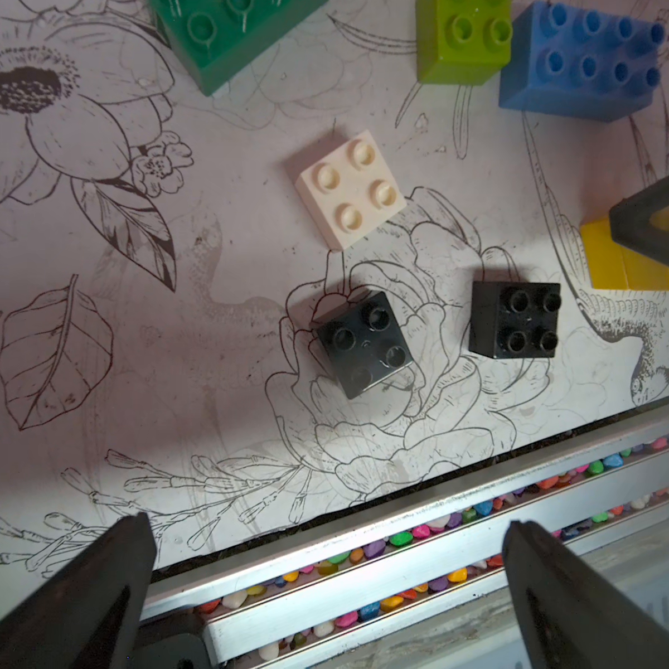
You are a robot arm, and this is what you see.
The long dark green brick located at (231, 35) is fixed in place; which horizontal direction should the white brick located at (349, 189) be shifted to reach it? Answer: left
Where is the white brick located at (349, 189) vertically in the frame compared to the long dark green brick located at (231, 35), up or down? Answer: down
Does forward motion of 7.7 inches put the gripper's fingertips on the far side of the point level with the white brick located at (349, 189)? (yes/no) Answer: yes
